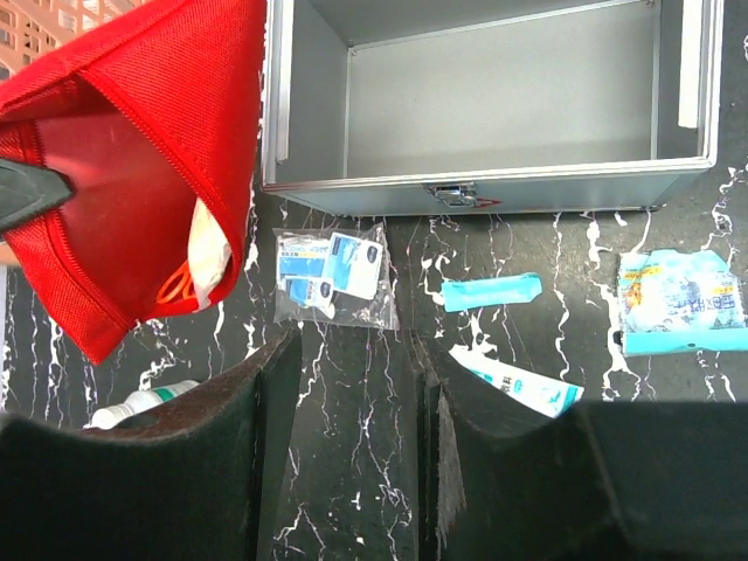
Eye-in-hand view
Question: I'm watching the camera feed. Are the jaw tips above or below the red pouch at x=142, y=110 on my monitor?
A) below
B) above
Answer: A

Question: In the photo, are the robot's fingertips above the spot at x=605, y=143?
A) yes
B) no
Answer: B

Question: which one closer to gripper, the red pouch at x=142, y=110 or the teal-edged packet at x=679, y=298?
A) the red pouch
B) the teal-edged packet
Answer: A

